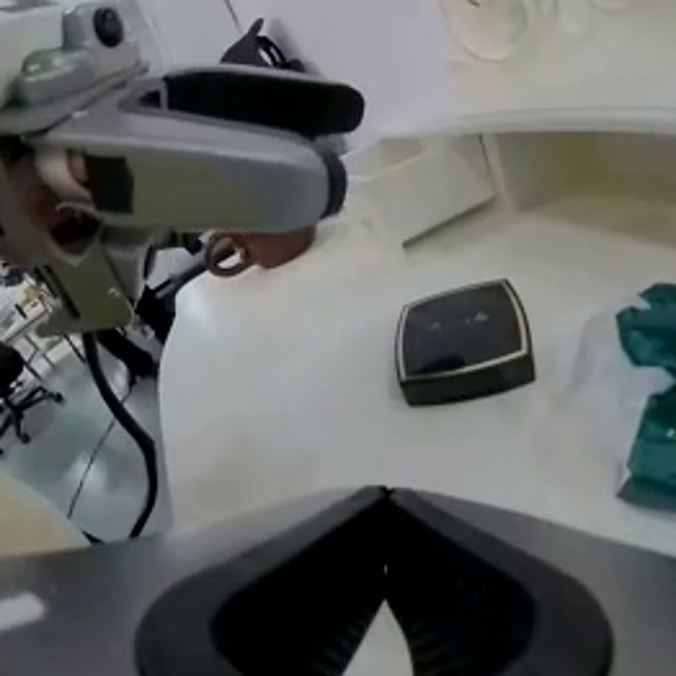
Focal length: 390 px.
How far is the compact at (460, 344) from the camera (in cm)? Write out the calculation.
True size ≈ 6.4 cm
Opposite edges: (395, 357), (526, 331)
Size in pixels = √((526 − 395)² + (357 − 331)²) = 134 px
Depth = focal length × true size ÷ size in pixels = 390 × 6.4 ÷ 134 = 18.6 cm
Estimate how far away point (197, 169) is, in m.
0.100
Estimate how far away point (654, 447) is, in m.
0.098
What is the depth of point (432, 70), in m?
0.463
